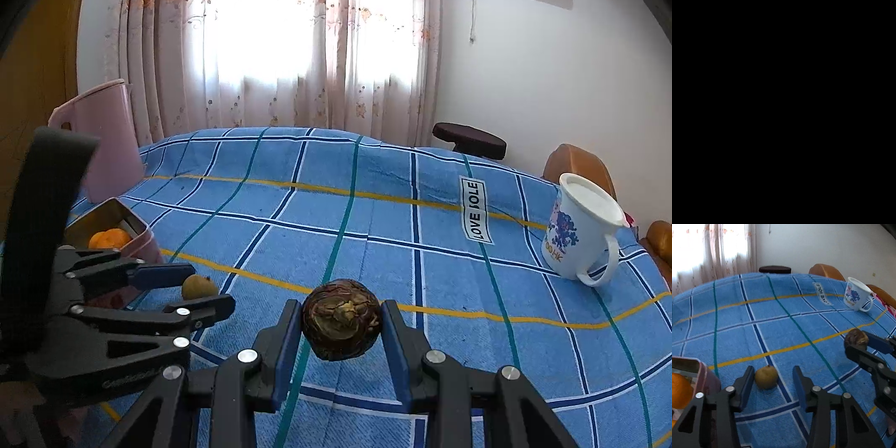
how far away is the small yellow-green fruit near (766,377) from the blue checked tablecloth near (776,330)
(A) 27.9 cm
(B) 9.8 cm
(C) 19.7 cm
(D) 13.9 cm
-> B
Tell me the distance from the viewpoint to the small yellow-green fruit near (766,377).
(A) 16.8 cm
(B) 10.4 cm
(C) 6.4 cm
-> B
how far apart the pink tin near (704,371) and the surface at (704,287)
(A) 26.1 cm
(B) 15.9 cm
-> A
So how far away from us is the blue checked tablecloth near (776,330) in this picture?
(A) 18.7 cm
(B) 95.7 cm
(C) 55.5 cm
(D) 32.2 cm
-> A
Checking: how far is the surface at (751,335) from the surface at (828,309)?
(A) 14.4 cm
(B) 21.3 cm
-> B
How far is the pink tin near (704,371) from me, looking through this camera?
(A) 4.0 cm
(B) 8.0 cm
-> B
